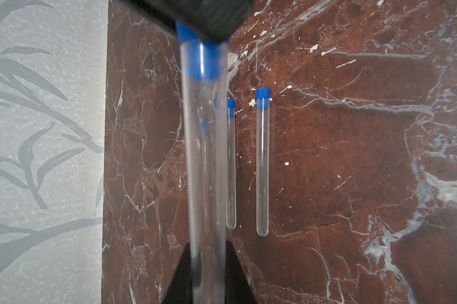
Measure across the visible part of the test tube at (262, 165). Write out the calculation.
Actual span ≈ 16.1 cm
Endpoints: (262, 88), (262, 236)
Span in the image = 236 - 88 = 148 px
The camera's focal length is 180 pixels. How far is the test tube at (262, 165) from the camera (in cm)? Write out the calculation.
Depth = focal length · actual span / span in the image = 180 · 16.1 / 148 = 19.6 cm
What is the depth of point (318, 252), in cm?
18.0
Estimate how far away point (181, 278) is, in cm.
6.7
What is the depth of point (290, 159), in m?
0.201
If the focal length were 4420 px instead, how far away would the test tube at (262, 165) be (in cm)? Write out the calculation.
Depth = focal length · actual span / span in the image = 4420 · 16.1 / 148 = 480.8 cm
